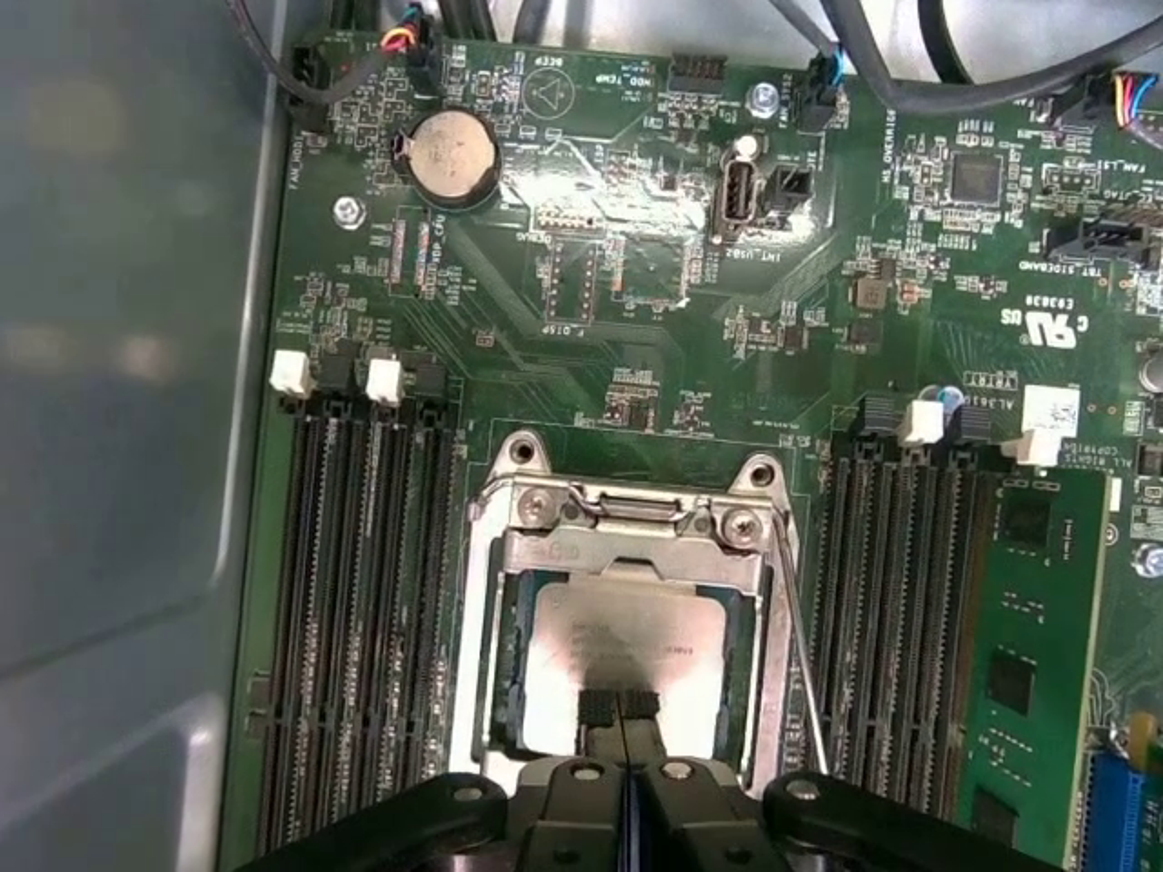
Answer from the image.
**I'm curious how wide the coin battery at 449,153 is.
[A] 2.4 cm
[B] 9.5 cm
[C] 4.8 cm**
A

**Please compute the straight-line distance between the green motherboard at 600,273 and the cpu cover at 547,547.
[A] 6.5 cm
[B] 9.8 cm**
A

